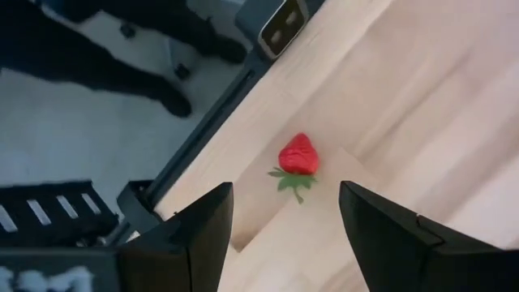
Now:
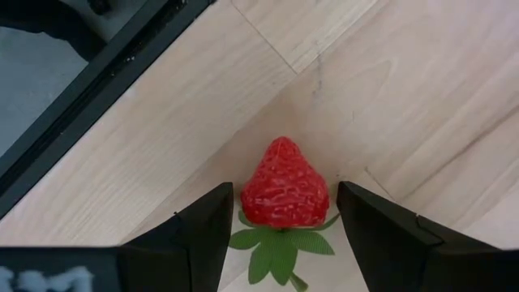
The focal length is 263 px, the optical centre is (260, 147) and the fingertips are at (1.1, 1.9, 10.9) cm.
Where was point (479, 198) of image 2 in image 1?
[405, 154]
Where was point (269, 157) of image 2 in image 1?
[293, 140]
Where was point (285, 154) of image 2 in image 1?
[300, 139]
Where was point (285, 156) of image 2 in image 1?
[300, 140]
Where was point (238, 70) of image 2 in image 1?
[274, 106]
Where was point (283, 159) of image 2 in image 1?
[299, 141]
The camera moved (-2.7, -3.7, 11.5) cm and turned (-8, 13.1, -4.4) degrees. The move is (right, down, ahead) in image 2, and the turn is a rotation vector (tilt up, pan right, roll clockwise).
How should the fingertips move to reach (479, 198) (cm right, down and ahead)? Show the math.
In image 1: (405, 154)
Lens distortion: small
With the camera's turn undone = (405, 154) rotated by (8, -13.1, 4.4) degrees = (335, 126)
Parallax in x = 335 − 479 = -144 px
Pixels from centre = 335 − 260 = 75 px
Depth = (focal length × move right − pixels from centre × move ahead) / parallax = (263 × (-2.7) − 75 × 11.5) / (-144) = (-710.1 − 862.5) / (-144) = -1572.6 / (-144) = 10.9 cm
Right of the camera = (x − centre x) × depth / focal length = (479 − 260) × 10.9 / 263 = 9.1 cm
Down from the camera = (y − centre y) × depth / focal length = (198 − 147) × 10.9 / 263 = 2.1 cm
From the fingertips = (right, down, depth) − fingertips = (9.1, 2.1, 10.9) − (1.1, 1.9, 10.9) = (8.0, 0.2, 0.0) cm
If I closed now, would that point be between the fingertips? no
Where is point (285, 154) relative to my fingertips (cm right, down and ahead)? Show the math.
In image 1: (300, 139)
Lens distortion: small
With the camera's turn undone = (300, 139) rotated by (8, -13.1, 4.4) degrees = (242, 103)
Parallax in y = 103 − 154 = -51 px
Pixels from centre = 103 − 147 = -44 px
Depth = (focal length × move down − pixels from centre × move ahead) / parallax = (263 × (-3.7) − (-44) × 11.5) / (-51) = (-973.1 − (-506)) / (-51) = -467.1 / (-51) = 9.2 cm
Right of the camera = (x − centre x) × depth / focal length = (285 − 260) × 9.2 / 263 = 0.9 cm
Down from the camera = (y − centre y) × depth / focal length = (154 − 147) × 9.2 / 263 = 0.2 cm
From the fingertips = (right, down, depth) − fingertips = (0.9, 0.2, 9.2) − (1.1, 1.9, 10.9) = (-0.2, -1.7, -1.7) cm
If I closed now, would that point be between the fingertips? no
